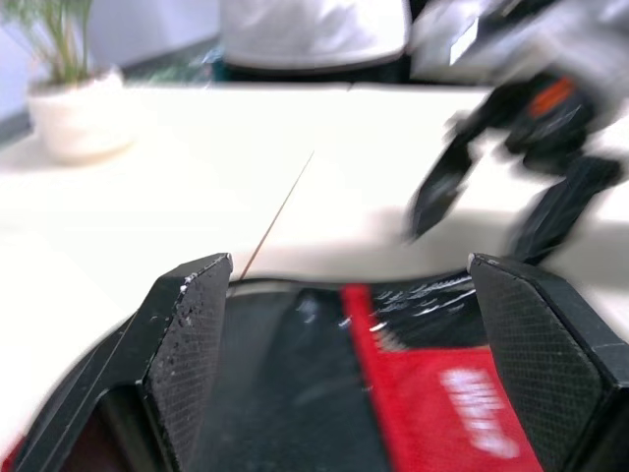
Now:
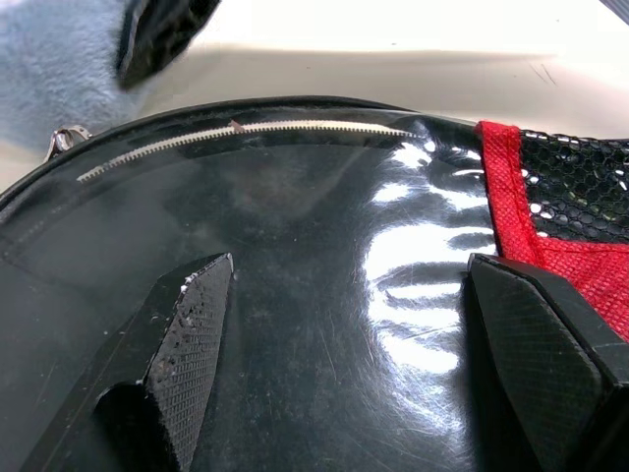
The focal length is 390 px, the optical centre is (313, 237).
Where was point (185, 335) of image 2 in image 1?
on the gripper
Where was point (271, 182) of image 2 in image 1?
hidden
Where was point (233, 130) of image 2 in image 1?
hidden
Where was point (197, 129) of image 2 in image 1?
hidden
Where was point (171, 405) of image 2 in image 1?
on the gripper
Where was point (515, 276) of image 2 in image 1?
on the gripper
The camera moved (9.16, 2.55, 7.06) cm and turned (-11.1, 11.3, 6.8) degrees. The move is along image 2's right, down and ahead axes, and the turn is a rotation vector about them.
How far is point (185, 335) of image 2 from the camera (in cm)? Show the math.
In image 1: it moves with the camera, so can't triangulate
Depth by eye ≈ 7.0 cm
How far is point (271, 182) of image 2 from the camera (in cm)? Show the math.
In image 1: hidden, so can't triangulate
Depth by eye ≈ 12.4 cm
